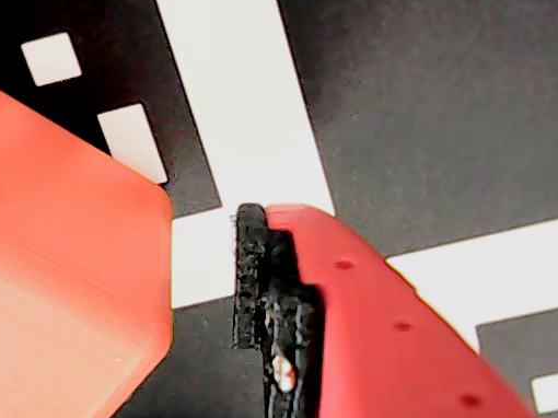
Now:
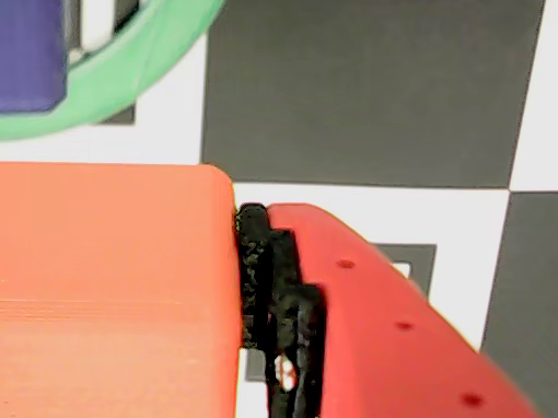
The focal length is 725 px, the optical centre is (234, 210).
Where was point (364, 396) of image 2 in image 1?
on the gripper
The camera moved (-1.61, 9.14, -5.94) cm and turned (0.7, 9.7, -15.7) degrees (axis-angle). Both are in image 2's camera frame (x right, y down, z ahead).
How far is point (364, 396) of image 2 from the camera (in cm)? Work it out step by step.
Match in image 1: it moves with the camera, so can't triangulate
Depth by eye ≈ 8.3 cm
